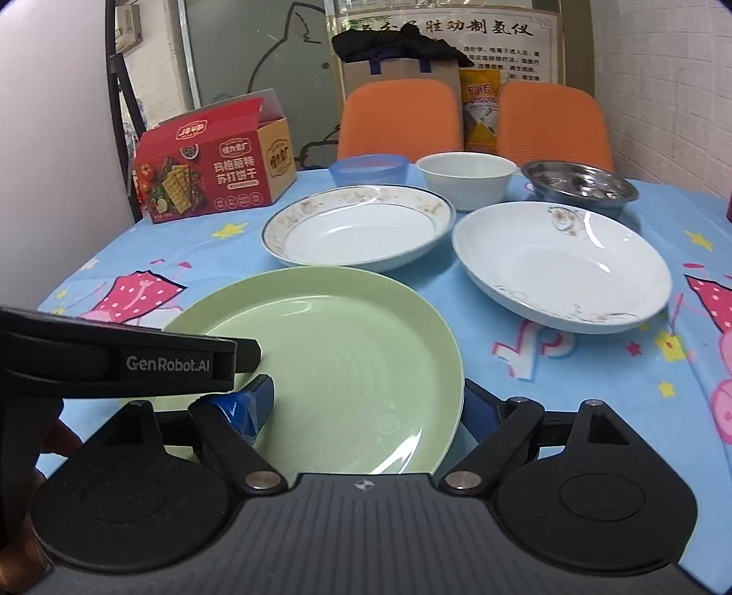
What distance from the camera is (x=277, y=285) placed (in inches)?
7.80

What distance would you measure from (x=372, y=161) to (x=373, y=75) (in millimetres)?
852

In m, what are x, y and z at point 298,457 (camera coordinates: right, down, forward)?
(-0.027, 0.063, 0.123)

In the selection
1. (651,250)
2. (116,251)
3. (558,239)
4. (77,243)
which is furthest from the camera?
(77,243)

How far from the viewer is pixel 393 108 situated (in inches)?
33.62

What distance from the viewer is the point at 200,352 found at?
0.347ft

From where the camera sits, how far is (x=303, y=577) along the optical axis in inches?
1.33

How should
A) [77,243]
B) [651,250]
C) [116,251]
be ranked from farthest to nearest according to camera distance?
[77,243], [116,251], [651,250]

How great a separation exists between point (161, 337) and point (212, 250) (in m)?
0.288

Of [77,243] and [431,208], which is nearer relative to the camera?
[431,208]

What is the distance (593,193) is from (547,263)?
0.172 meters

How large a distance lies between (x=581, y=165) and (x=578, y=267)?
195 millimetres

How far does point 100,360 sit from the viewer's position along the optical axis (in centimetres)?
7.0

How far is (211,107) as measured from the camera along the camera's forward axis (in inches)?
16.80

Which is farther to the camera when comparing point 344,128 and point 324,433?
point 344,128

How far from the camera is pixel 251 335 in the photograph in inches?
7.09

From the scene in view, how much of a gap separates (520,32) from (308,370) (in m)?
1.469

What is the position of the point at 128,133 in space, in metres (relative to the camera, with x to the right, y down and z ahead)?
(-0.540, -0.372, 0.567)

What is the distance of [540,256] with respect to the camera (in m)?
0.269

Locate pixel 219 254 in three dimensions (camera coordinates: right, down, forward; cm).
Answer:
(-15.8, -4.6, 34.0)

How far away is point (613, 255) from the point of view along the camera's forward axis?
24.2 cm

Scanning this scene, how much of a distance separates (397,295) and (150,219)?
1.750ft

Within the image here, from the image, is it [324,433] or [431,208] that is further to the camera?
[431,208]
